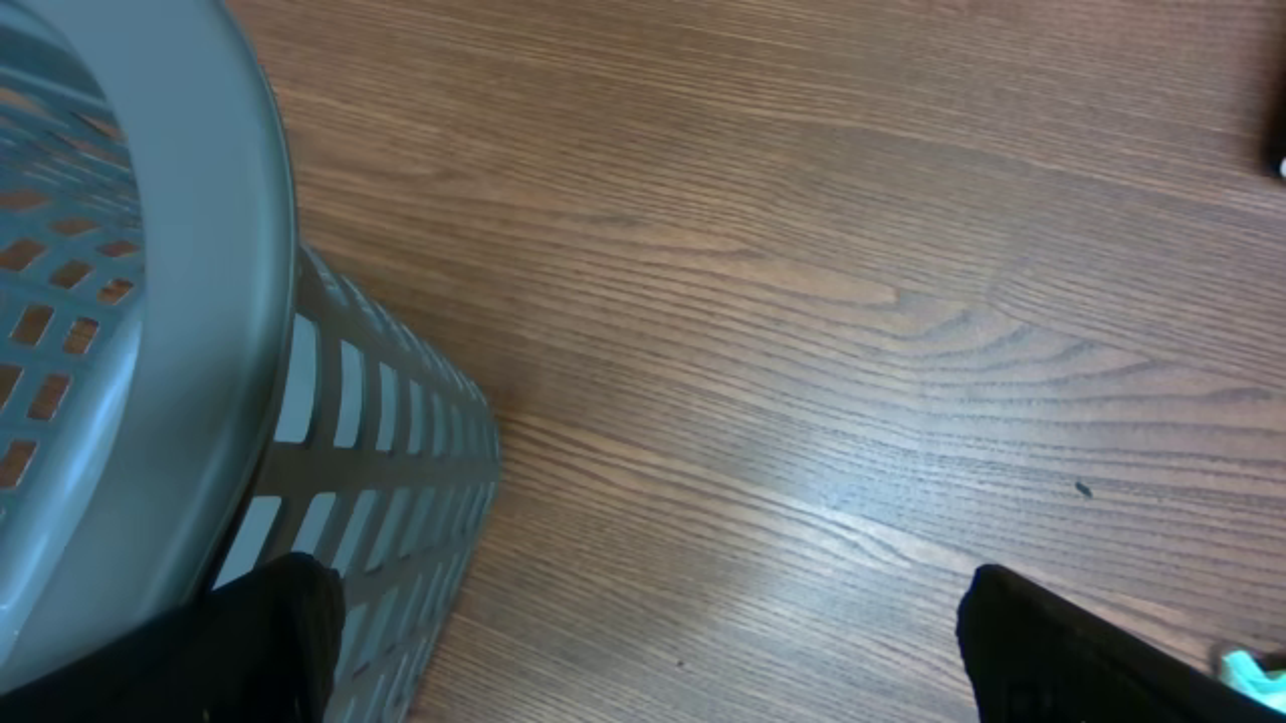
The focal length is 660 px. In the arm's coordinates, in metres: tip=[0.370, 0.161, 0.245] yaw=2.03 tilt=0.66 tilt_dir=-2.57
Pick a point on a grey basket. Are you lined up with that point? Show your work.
Grey basket: at (216, 380)
Where the gripper would land if it went straight down: (685, 522)
Offset right in the picture ≈ -0.050 m
Offset up in the picture ≈ 0.028 m
Picture right, in the arm's axes = (cos(yaw), sin(yaw)) = (cos(2.03), sin(2.03)) = (-0.443, 0.896)
Picture up, in the arm's axes = (-sin(yaw), cos(yaw)) = (-0.896, -0.443)
Move = offset right × picture right + offset up × picture up = -0.050 × (-0.443, 0.896) + 0.028 × (-0.896, -0.443) = (-0.003, -0.057) m
New position = tip + move = (0.370, 0.161) + (-0.003, -0.057) = (0.367, 0.104) m
Distance to move = √((-0.003)² + (-0.057)²) = 0.057 m
Lined up (within 0.02 m)? 0.057 ≥ 0.02, so no
